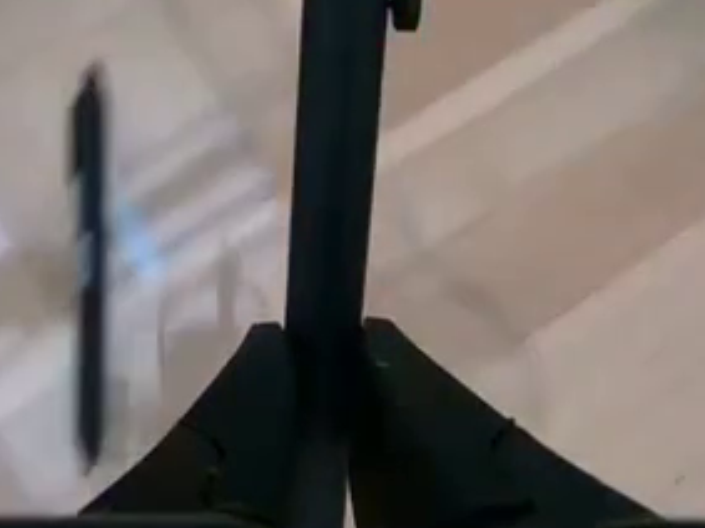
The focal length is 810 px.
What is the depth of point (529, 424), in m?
0.303
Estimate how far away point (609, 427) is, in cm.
30.5
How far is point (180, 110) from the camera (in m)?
0.312
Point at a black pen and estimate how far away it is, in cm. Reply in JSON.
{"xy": [90, 175], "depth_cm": 30.6}
